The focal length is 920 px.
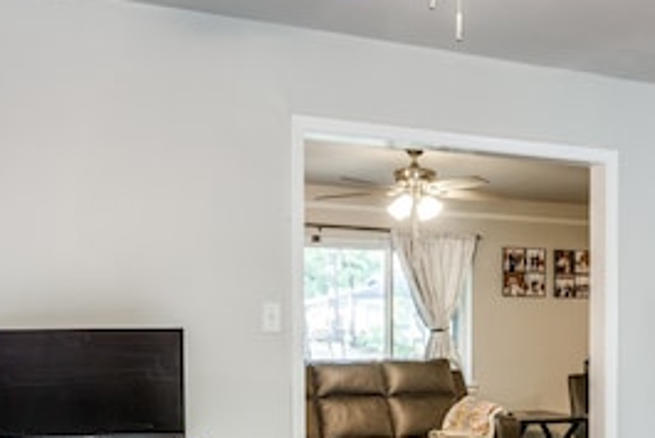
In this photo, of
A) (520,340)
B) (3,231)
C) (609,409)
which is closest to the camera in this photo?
(3,231)

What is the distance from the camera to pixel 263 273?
3511mm

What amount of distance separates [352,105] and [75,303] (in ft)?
4.20

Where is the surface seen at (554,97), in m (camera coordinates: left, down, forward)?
(-1.01, -0.53, 4.05)

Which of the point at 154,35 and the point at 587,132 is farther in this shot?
the point at 587,132

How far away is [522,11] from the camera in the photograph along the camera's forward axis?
3.32 m

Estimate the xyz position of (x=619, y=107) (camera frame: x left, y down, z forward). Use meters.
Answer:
(-1.34, -0.51, 4.18)

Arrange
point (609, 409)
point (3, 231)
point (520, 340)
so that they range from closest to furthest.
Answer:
point (3, 231), point (609, 409), point (520, 340)

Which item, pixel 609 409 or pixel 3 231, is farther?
pixel 609 409

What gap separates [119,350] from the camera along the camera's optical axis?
10.1 ft

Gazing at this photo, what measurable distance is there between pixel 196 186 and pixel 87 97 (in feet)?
1.52

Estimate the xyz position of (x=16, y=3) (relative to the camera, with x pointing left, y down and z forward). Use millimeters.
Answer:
(1013, -695, 3326)

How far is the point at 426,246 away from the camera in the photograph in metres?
7.62

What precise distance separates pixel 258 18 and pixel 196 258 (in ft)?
3.00

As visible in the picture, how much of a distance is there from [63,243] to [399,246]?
4552 millimetres

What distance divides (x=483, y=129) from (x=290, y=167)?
2.86 feet

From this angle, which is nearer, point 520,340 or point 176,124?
point 176,124

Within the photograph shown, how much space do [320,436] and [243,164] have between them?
3.36 m

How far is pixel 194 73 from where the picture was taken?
350cm

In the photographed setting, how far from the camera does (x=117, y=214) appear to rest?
11.0 ft

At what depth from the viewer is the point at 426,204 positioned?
20.8 ft

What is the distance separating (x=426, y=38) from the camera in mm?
3684

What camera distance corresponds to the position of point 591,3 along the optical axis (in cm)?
322
